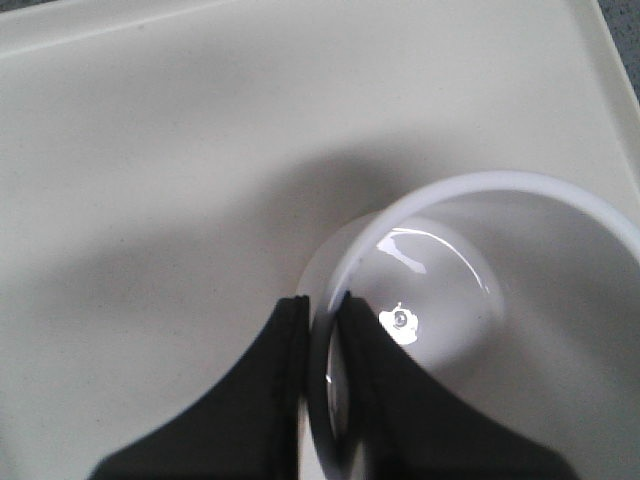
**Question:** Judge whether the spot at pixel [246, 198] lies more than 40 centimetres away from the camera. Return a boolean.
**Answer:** False

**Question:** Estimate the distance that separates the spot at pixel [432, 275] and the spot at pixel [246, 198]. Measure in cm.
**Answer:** 7.8 centimetres.

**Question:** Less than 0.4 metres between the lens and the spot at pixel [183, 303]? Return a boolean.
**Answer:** True

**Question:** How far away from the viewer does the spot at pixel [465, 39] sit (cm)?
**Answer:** 22.4 centimetres.

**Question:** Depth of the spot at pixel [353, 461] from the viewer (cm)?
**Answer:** 8.8 centimetres.

